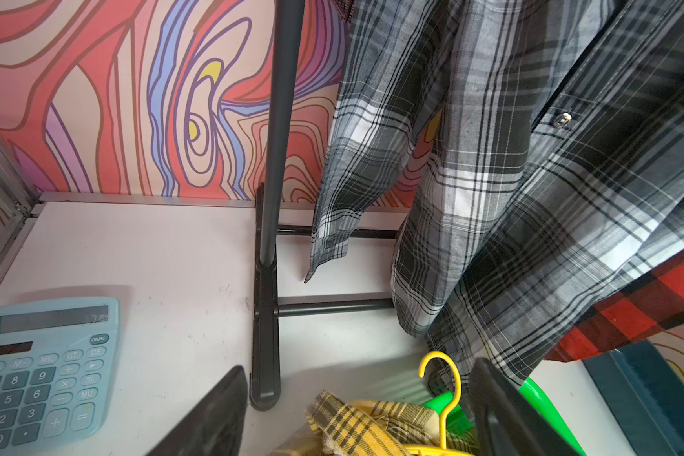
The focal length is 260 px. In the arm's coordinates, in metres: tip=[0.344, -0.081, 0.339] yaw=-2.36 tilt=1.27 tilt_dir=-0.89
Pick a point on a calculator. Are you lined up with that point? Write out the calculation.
Calculator: pixel (42, 375)
Spot straight below the gripper: below the picture
Error right in the picture ≈ -0.257 m
Error up in the picture ≈ 0.069 m
Picture right, in the arm's axes = (cos(yaw), sin(yaw)) = (cos(-2.36), sin(-2.36)) = (-0.710, -0.704)
Picture up, in the arm's axes = (-sin(yaw), cos(yaw)) = (0.704, -0.710)
Move = error right × picture right + error up × picture up = -0.257 × (-0.710, -0.704) + 0.069 × (0.704, -0.710) = (0.231, 0.132) m
New position = tip + move = (0.344, -0.081) + (0.231, 0.132) = (0.575, 0.051) m
Length of the move = √(0.231² + 0.132²) = 0.266 m
Lined up (within 0.02 m)? 0.266 ≥ 0.02, so no
